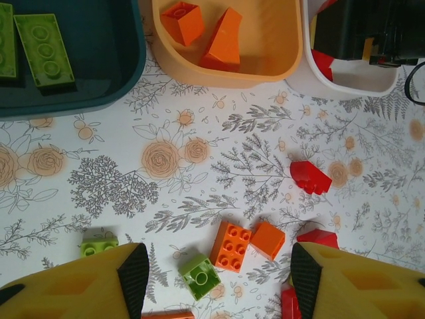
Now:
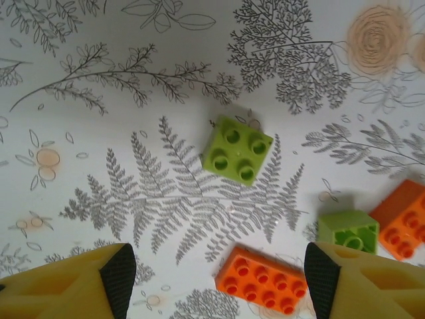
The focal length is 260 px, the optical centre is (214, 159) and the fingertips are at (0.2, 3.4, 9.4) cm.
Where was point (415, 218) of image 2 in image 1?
[229, 243]
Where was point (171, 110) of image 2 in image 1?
[48, 251]
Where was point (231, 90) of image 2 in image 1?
[84, 222]
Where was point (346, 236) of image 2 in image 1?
[195, 274]
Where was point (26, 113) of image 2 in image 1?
out of view
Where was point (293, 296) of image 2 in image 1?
out of view
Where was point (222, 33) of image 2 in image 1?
[65, 194]
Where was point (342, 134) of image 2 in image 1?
[167, 214]
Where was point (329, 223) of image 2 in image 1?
[186, 269]
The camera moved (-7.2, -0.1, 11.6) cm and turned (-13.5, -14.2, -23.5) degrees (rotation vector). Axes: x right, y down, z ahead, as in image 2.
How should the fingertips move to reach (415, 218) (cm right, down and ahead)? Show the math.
Match in image 1: (229, 243)
Lens distortion: small
Corrected for the turn = (229, 243) rotated by (13.5, 14.2, 23.5) degrees = (269, 194)
Shift in x = 269 - 415 = -146 px
Pixels from centre = 269 - 214 = 55 px
Depth = (focal length * move right - pixels from centre * move ahead) / shift = (260 * (-7.2) - 55 * 11.6) / (-146) = (-1872 - 638) / (-146) = -2510 / (-146) = 17.2 cm
Right of the camera ~ 13.5 cm
Down from the camera ~ 3.9 cm
From the fingertips = (right, down, depth) - fingertips = (13.5, 3.9, 17.2) - (0.2, 3.4, 9.4) = (13.3, 0.5, 7.8) cm
Between the fingers? no
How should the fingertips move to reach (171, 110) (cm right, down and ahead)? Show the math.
Match in image 1: (48, 251)
Lens distortion: small
Corrected for the turn = (48, 251) rotated by (13.5, 14.2, 23.5) degrees = (122, 130)
Shift in x = 122 - 171 = -49 px
Pixels from centre = 122 - 214 = -92 px
Depth = (focal length * move right - pixels from centre * move ahead) / shift = (260 * (-7.2) - (-92) * 11.6) / (-49) = (-1872 - (-1067.2)) / (-49) = -804.8 / (-49) = 16.4 cm
Right of the camera = (x - centre x) * depth / focal length = (171 - 214) * 16.4 / 260 = -2.7 cm
Down from the camera = (y - centre y) * depth / focal length = (110 - 159) * 16.4 / 260 = -3.1 cm
From the fingertips = (right, down, depth) - fingertips = (-2.7, -3.1, 16.4) - (0.2, 3.4, 9.4) = (-2.9, -6.5, 7.0) cm
Between the fingers? no
